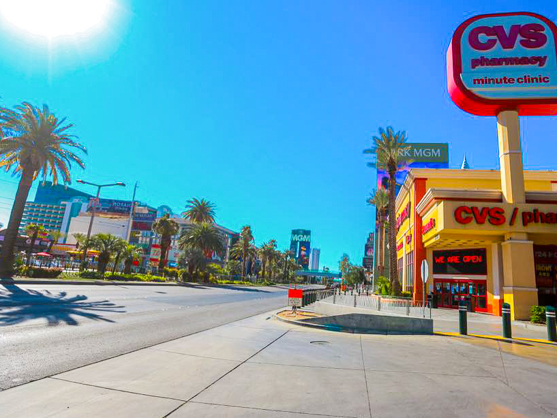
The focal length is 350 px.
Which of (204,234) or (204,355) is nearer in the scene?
(204,355)

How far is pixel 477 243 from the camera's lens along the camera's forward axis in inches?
974

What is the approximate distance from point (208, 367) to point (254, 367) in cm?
85

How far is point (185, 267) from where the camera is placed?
213 feet

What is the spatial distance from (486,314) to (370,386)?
23215mm

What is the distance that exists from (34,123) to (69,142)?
290 centimetres

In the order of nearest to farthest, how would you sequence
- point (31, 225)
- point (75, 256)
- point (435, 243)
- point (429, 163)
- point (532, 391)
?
point (532, 391) → point (435, 243) → point (31, 225) → point (75, 256) → point (429, 163)

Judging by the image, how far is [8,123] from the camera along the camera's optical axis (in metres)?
28.4

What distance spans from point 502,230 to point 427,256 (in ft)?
35.1

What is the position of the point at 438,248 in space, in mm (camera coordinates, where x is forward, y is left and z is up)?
(29494, -13821, -3419)

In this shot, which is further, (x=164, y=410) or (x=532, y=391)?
(x=532, y=391)

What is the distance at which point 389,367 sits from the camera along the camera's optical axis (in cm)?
691

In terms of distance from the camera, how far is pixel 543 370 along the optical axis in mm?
7255

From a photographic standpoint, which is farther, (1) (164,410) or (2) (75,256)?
(2) (75,256)

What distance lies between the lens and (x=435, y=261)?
2993cm

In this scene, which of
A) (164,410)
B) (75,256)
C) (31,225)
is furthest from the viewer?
(75,256)

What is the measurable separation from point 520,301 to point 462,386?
1754 centimetres

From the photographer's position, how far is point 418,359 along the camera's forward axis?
788 centimetres

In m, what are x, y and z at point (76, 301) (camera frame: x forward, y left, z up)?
(15.69, 9.04, -4.13)

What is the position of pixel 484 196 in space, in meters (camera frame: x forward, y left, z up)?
(21.68, -13.09, 0.82)

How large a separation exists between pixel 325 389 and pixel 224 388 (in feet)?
5.08

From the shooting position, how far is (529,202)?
21328 millimetres

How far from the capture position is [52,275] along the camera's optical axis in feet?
99.1
